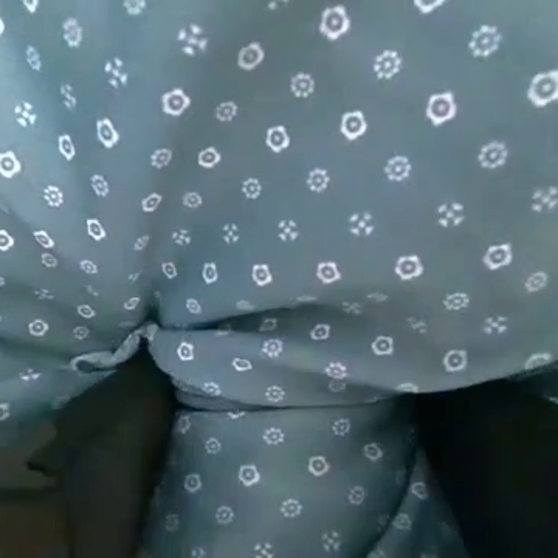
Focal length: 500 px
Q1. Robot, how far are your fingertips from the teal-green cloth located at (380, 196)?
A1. 5.1 cm

